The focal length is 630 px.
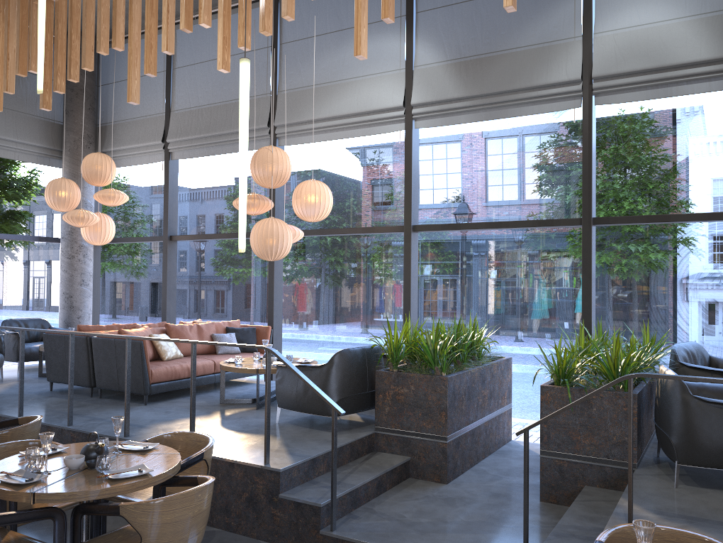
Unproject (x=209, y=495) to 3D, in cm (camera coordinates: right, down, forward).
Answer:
(-84, 123, 347)

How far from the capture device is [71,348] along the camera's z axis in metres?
5.72

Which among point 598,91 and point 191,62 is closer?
point 598,91

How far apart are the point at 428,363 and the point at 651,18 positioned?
411 centimetres

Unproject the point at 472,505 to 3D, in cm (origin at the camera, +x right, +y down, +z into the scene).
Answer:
(85, 178, 480)

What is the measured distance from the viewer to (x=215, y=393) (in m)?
7.48

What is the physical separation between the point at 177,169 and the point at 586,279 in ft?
20.9

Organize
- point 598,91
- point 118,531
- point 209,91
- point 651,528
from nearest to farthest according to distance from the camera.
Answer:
1. point 651,528
2. point 118,531
3. point 598,91
4. point 209,91

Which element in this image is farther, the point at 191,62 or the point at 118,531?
the point at 191,62

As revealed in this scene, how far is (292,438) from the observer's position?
17.5ft

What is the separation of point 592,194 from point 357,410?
10.7 feet

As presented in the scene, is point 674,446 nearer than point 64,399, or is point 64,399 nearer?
point 674,446

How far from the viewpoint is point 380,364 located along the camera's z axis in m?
5.96

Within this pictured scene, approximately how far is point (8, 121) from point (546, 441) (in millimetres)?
9073

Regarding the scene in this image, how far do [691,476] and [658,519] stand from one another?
1.03 m

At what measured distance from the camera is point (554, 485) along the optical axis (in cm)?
484

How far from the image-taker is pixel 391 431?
5.56 meters

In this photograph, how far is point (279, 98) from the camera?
860cm

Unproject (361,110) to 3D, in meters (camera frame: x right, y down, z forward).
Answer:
(0.00, -2.01, 7.86)

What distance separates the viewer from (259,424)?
585 centimetres

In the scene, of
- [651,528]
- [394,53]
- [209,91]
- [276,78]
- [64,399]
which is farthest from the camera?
[209,91]

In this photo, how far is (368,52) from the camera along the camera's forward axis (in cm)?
792

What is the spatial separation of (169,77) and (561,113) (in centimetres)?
599
